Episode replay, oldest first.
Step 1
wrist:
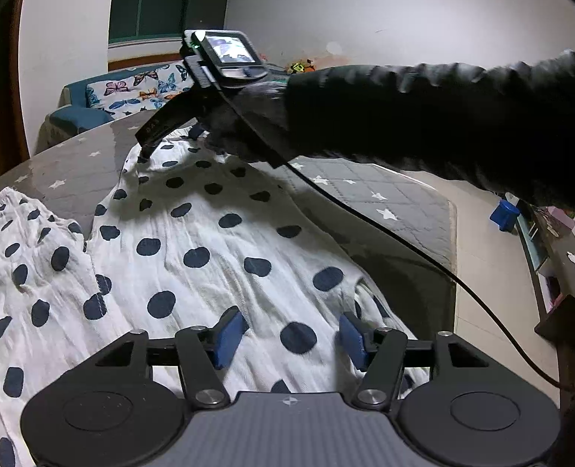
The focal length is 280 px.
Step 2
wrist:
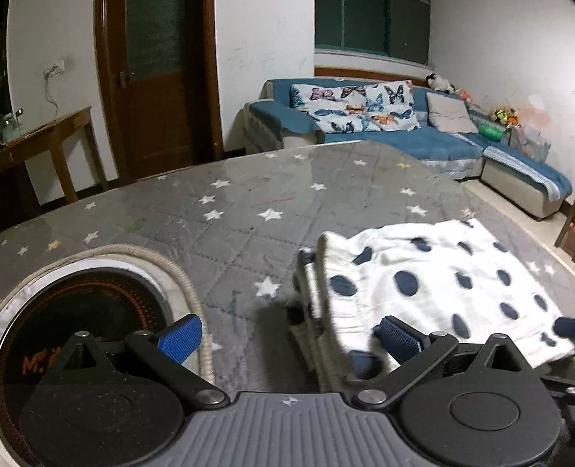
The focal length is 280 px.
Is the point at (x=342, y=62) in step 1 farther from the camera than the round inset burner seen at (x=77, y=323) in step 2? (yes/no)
Yes.
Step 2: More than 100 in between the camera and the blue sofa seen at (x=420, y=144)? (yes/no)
No.
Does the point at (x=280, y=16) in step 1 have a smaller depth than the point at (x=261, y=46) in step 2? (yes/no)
No.
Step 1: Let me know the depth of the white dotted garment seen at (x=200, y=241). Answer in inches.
8.3 in.
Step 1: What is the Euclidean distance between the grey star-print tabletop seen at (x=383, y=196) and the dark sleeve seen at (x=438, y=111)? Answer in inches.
6.8 in.
